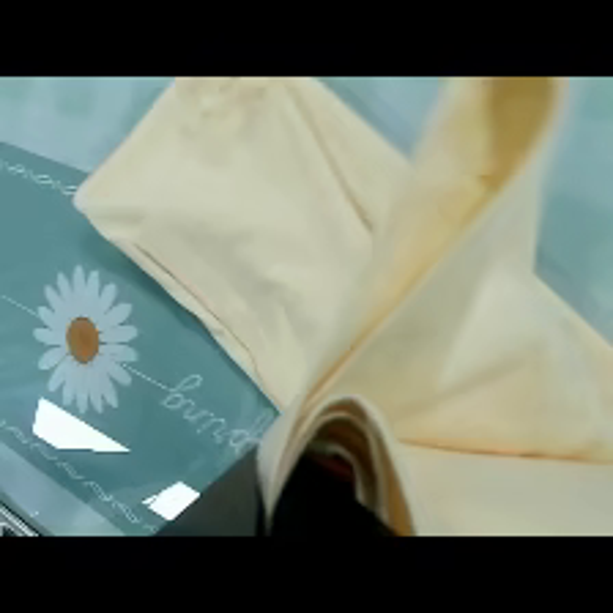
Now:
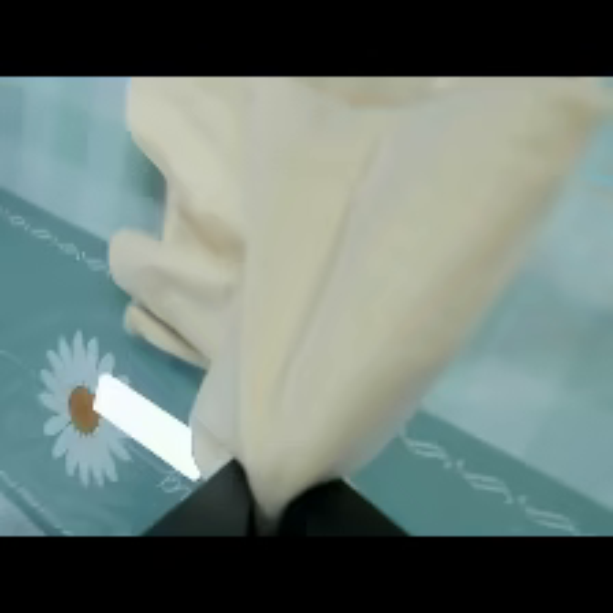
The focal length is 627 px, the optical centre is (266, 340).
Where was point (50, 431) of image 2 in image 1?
[46, 364]
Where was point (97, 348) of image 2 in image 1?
[97, 280]
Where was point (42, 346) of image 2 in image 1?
[40, 282]
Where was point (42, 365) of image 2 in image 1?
[40, 302]
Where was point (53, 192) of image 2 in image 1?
[61, 133]
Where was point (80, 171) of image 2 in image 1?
[91, 110]
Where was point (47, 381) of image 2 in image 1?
[46, 318]
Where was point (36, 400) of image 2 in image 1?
[32, 335]
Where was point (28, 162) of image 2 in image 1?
[36, 107]
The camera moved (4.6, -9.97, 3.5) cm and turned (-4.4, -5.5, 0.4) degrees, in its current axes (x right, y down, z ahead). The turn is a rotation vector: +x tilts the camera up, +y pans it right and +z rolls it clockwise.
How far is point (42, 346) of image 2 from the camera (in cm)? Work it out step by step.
Same point in image 1: (40, 282)
Lens distortion: small
Without the rotation = (40, 282) rotated by (4.4, 5.5, -0.4) degrees = (104, 237)
Shift in y = 237 - 346 = -109 px
Pixels from centre = 237 - 340 = -103 px
Depth = (focal length * move down - pixels from centre * move ahead) / shift = (627 * (-9.97) - (-103) * 3.5) / (-109) = (-6251.19 - (-360.5)) / (-109) = -5890.69 / (-109) = 54.0 cm
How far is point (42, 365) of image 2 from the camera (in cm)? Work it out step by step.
Same point in image 1: (40, 302)
Lens distortion: small
Without the rotation = (40, 302) rotated by (4.4, 5.5, -0.4) degrees = (104, 256)
Shift in y = 256 - 365 = -109 px
Pixels from centre = 256 - 340 = -84 px
Depth = (focal length * move down - pixels from centre * move ahead) / shift = (627 * (-9.97) - (-84) * 3.5) / (-109) = (-6251.19 - (-294)) / (-109) = -5957.19 / (-109) = 54.7 cm
